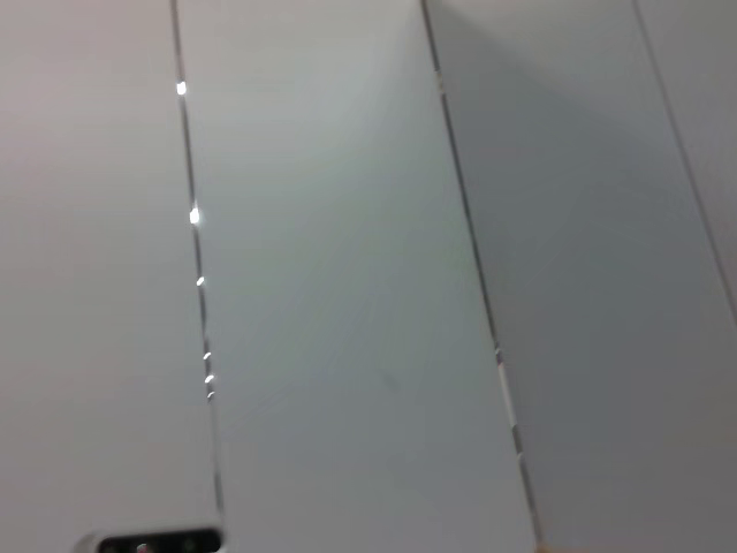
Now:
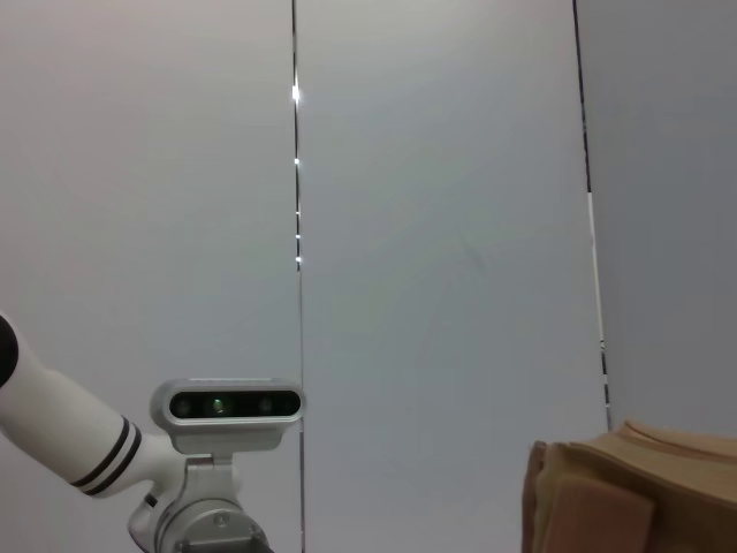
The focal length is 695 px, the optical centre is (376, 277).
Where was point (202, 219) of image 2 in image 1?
[102, 352]
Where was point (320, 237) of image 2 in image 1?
[229, 359]
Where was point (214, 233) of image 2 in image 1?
[116, 365]
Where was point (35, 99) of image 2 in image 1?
out of view
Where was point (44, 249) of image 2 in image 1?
out of view
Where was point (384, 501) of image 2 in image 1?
out of view
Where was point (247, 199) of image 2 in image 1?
[149, 327]
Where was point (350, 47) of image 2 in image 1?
[247, 171]
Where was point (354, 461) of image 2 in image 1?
out of view
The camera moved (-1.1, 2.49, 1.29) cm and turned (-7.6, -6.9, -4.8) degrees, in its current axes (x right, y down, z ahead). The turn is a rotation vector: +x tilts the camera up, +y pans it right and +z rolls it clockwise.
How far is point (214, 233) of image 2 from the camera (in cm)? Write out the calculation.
Same point in image 1: (116, 365)
Lens distortion: small
Without the rotation = (116, 365) rotated by (7.6, 6.9, 4.8) degrees = (207, 253)
Shift in y = 253 − 233 = 20 px
Pixels from centre = 253 − 277 = -24 px
Depth = (focal length × move down − pixels from centre × move ahead) ÷ shift = (695 × 2.49 − (-24) × 1.29) ÷ 20 = (1730.55 − (-30.96)) ÷ 20 = 1761.51 ÷ 20 = 88.1 cm
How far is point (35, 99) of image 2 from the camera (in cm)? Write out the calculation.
Same point in image 1: out of view, so can't triangulate
Depth by eye ≈ 86.9 cm
